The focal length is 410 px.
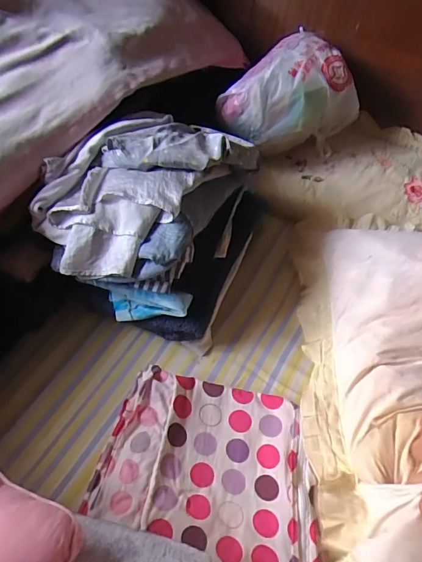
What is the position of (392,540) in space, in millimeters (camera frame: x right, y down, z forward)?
(174, 249, 387)

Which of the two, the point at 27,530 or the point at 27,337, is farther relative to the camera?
the point at 27,337

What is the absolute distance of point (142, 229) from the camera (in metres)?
0.543

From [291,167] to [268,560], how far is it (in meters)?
0.714

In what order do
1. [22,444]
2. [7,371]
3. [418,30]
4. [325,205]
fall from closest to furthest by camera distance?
[22,444] < [7,371] < [325,205] < [418,30]

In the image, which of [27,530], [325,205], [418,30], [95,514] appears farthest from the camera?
[418,30]

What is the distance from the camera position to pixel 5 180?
0.569 m

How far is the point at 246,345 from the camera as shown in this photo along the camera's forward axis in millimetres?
677

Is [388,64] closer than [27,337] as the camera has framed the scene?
No

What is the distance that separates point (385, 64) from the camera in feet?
3.094

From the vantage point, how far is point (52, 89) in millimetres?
620

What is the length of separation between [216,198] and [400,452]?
0.424 m

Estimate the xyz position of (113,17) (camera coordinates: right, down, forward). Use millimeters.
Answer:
(-174, -471, 724)

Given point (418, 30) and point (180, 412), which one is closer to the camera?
point (180, 412)

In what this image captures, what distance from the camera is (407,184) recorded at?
0.845m

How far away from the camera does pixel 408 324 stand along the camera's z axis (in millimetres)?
561

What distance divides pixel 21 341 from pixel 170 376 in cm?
28.5

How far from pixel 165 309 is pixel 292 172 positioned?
45.3 centimetres

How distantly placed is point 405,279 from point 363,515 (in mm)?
330

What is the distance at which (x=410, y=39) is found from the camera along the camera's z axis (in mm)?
911

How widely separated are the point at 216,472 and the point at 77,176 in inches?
18.38

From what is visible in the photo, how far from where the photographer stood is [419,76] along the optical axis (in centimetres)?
92.5

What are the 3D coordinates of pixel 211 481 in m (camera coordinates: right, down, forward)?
(0.001, 0.266, 0.538)
